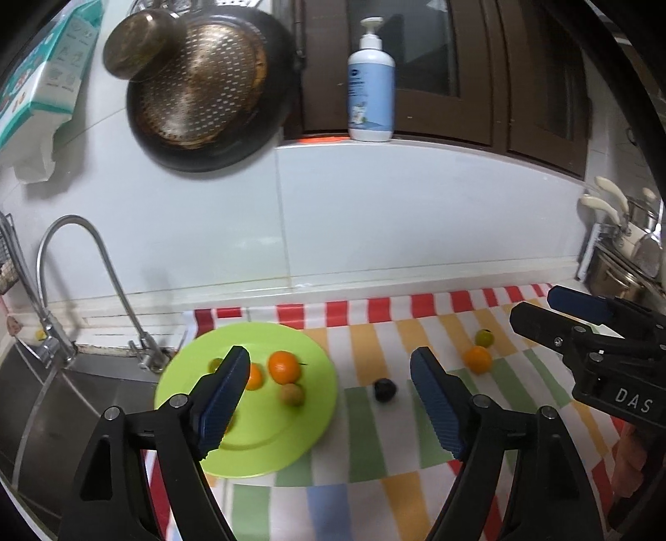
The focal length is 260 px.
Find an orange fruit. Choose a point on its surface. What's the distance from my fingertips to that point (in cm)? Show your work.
Where the fingertips would meet: pixel (329, 349), depth ~ 13.1 cm
Orange fruit: pixel (283, 363), depth ~ 26.7 cm
Forward = object depth - fingertip depth = 26.7 - 13.1 = 13.6 cm
Right of the fingertips ~ -5.1 cm
Down from the fingertips ~ 5.3 cm
Distance = sqrt(forward**2 + right**2 + down**2) = sqrt(13.6**2 + (-5.1)**2 + 5.3**2) = 15.5 cm
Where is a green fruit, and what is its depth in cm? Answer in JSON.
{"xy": [484, 338], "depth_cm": 30.4}
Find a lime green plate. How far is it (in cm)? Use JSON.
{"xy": [269, 433], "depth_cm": 22.7}
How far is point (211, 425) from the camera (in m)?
0.068
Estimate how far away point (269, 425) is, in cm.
23.4
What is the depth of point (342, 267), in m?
0.379
